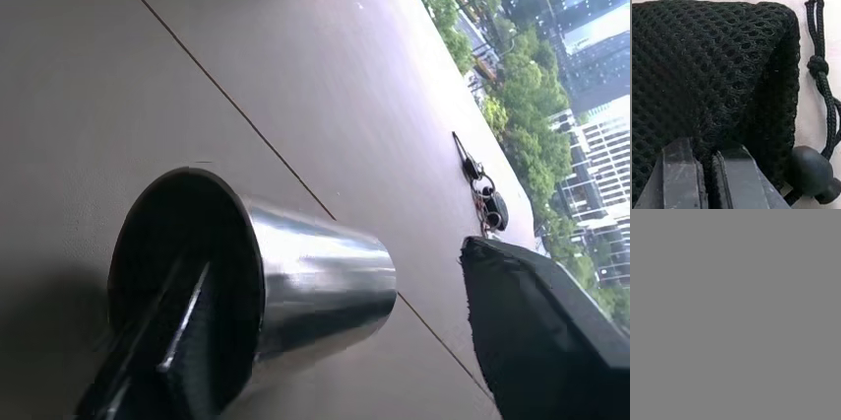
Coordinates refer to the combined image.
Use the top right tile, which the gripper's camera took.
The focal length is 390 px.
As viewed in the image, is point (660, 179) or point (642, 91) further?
point (642, 91)

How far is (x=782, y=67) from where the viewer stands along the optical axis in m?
0.105

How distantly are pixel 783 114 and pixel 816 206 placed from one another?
0.036 m

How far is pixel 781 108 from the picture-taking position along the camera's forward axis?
10.2 cm

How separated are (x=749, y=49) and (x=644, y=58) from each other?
34mm

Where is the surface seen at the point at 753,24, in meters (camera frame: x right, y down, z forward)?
(0.004, -0.020, 0.100)

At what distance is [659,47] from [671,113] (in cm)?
2.1

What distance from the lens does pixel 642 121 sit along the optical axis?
0.102 meters

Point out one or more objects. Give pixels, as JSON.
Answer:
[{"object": "cord lock", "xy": [816, 172]}]

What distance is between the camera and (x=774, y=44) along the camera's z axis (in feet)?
0.321

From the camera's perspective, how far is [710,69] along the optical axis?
95 millimetres

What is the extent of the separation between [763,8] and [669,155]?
4.9cm

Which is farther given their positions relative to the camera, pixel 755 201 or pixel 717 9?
pixel 717 9

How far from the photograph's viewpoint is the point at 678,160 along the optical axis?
7.5cm

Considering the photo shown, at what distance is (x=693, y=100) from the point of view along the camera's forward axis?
93 mm

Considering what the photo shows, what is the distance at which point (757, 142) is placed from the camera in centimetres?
9.9

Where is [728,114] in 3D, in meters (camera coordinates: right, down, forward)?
(-0.002, 0.002, 0.088)

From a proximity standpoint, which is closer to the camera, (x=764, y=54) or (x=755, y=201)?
(x=755, y=201)
